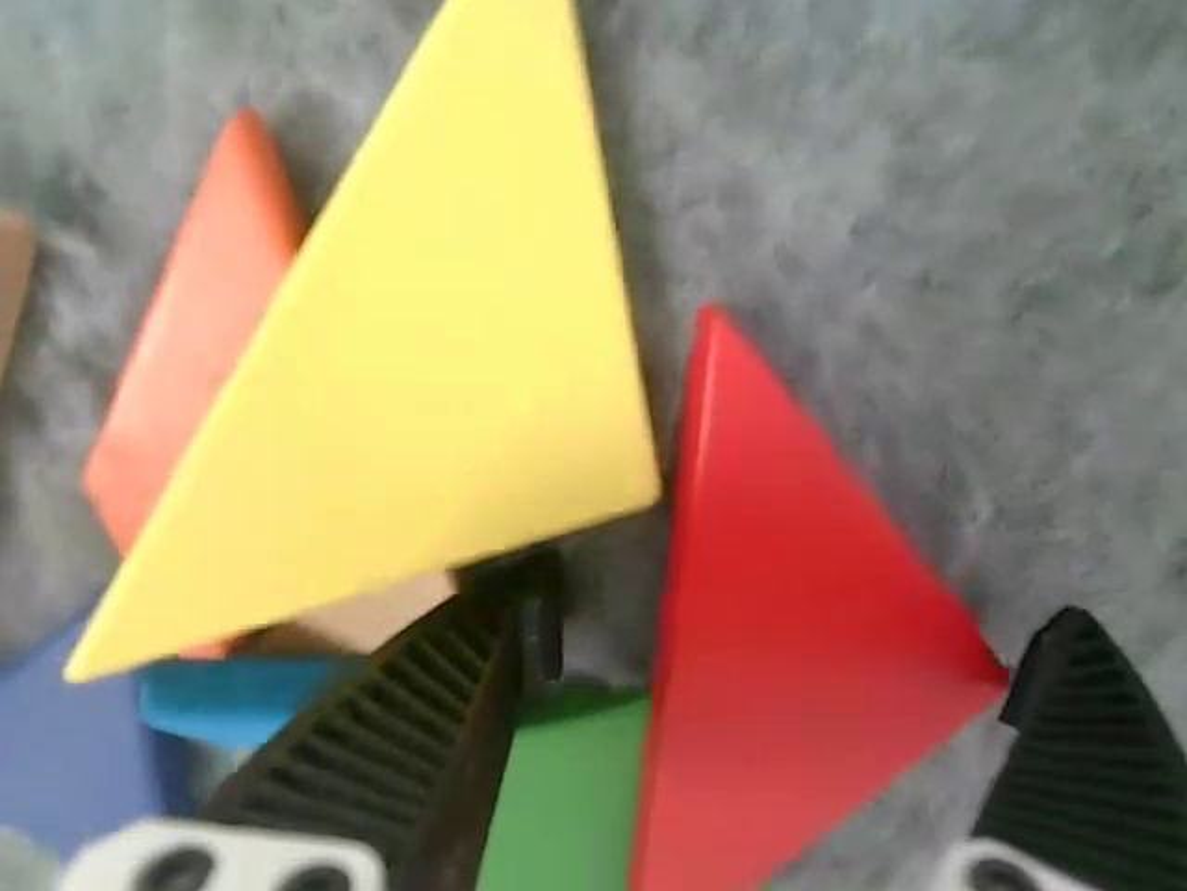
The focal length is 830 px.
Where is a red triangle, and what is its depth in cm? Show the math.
Location: (770, 559)
Edges: (661, 597), (978, 631)
Apparent span = sqrt((978 - 661)^2 + (631 - 597)^2) = 319 px
Physical span ≈ 4.3 cm
Depth = focal length * physical span / apparent span = 830 * 4.3 / 319 = 11.2 cm
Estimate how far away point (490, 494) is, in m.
0.094
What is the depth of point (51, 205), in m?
0.095
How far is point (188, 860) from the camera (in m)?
0.072
